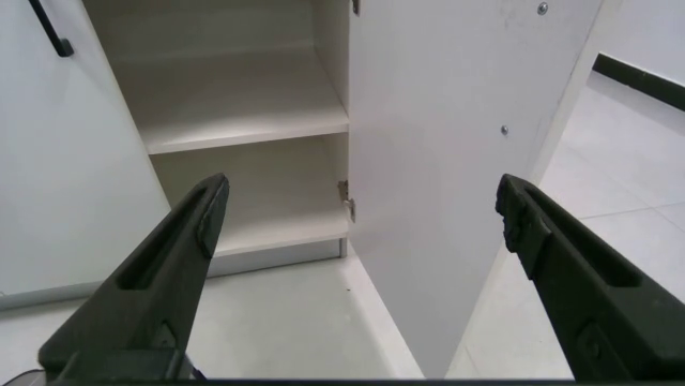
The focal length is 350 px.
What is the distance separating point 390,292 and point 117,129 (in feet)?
1.757

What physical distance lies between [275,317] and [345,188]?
33.5 centimetres

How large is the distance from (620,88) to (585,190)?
31.00 inches

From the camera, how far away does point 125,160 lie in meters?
0.599

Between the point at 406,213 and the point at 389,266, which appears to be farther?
the point at 389,266

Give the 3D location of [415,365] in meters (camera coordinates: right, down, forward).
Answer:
(0.157, 0.343, 0.691)

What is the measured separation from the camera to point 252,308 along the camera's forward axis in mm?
816

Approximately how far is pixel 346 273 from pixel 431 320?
0.427 metres

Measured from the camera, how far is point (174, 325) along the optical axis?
0.082 meters

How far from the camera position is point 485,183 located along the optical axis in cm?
29.0

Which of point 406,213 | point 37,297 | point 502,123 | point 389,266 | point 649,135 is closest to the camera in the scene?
point 502,123

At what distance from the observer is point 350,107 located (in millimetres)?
631

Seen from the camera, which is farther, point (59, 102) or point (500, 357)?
point (500, 357)

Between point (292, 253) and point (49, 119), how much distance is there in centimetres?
54.6

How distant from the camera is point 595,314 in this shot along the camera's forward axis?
7.4 centimetres

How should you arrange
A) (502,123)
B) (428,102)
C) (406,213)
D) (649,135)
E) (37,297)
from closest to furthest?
(502,123), (428,102), (406,213), (37,297), (649,135)

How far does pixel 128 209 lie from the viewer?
66.2cm

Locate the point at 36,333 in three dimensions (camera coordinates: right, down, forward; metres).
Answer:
(-0.678, 0.318, 0.787)

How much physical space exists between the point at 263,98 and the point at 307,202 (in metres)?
0.276

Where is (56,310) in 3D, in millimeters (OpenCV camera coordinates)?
(-670, 280, 830)

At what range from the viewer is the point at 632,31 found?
1.451 meters

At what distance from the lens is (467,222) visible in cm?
33.2

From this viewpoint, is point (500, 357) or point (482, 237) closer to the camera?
point (482, 237)
